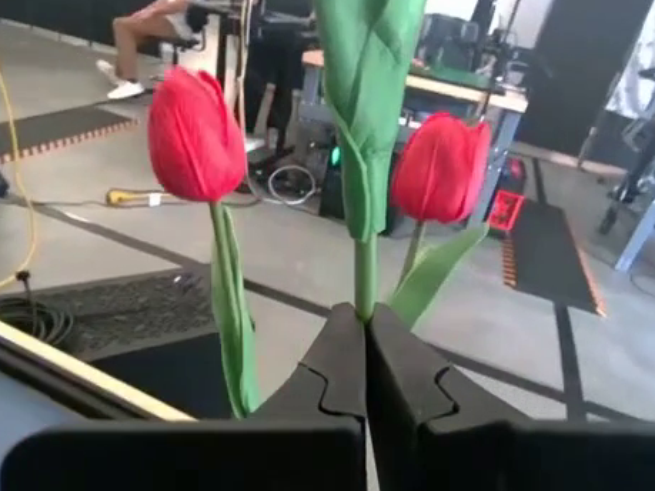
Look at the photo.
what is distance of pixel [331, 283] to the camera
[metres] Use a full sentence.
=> By my estimate, pixel [331, 283] is 2.21 m from the camera.
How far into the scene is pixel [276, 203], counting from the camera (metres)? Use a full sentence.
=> The camera sees pixel [276, 203] at a depth of 2.84 m.
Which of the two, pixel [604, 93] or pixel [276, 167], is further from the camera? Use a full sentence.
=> For pixel [604, 93] versus pixel [276, 167], the deeper object is pixel [604, 93].
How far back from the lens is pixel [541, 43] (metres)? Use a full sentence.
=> Measured from the camera, pixel [541, 43] is 3.93 m away.
